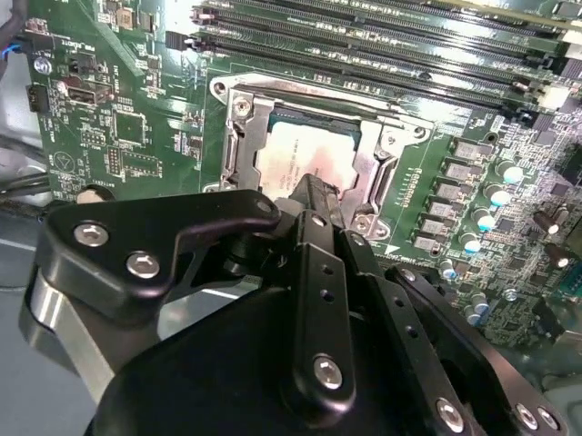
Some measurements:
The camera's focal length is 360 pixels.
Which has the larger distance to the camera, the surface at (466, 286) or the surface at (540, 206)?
The surface at (466, 286).

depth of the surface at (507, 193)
168 mm.

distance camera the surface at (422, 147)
170 mm.

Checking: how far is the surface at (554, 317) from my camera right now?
192 mm.

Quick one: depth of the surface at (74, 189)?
209 mm.

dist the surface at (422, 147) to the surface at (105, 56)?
156 mm.

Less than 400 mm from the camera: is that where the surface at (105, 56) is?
Yes.

